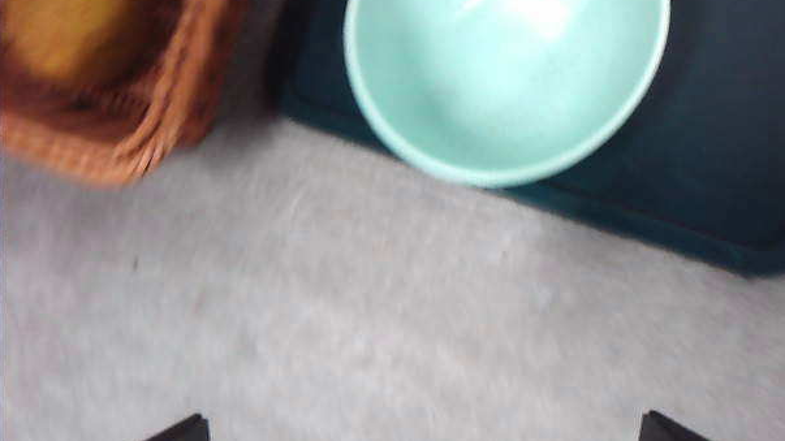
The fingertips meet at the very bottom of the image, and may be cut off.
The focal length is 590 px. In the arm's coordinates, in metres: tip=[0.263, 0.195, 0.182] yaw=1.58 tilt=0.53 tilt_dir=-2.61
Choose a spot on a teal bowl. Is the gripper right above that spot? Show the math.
Teal bowl: at (494, 83)
Going straight down, the gripper lands at: (518, 383)
Offset right in the picture ≈ -0.010 m
Offset up in the picture ≈ 0.139 m
Picture right, in the arm's axes = (cos(yaw), sin(yaw)) = (cos(1.58), sin(1.58)) = (-0.009, 1.000)
Picture up, in the arm's axes = (-sin(yaw), cos(yaw)) = (-1.000, -0.009)
Move = offset right × picture right + offset up × picture up = -0.010 × (-0.009, 1.000) + 0.139 × (-1.000, -0.009) = (-0.139, -0.011) m
Target = tip + move = (0.263, 0.195) + (-0.139, -0.011) = (0.124, 0.184) m
Length of the move = √((-0.139)² + (-0.011)²) = 0.139 m
Lined up (within 0.02 m)? 0.139 ≥ 0.02, so no
